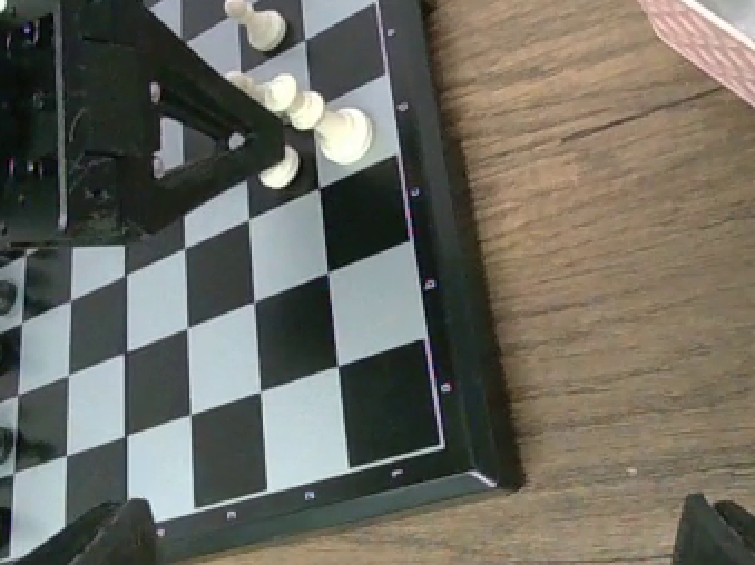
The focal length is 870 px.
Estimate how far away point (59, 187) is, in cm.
19.8
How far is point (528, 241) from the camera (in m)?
0.266
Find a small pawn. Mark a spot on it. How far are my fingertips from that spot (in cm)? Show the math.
Where the fingertips would meet: pixel (415, 555), depth ≈ 9.5 cm
Small pawn: pixel (263, 25), depth ≈ 32.7 cm
Forward = object depth - fingertip depth = 32.7 - 9.5 = 23.2 cm
Right of the fingertips ≈ -5.3 cm
Down from the fingertips ≈ -11.6 cm
Straight-line distance = sqrt(forward^2 + right^2 + down^2) = sqrt(23.2^2 + (-5.3)^2 + (-11.6)^2) = 26.5 cm
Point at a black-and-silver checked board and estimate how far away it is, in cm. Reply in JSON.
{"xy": [275, 370], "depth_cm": 28.3}
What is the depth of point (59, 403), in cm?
33.8
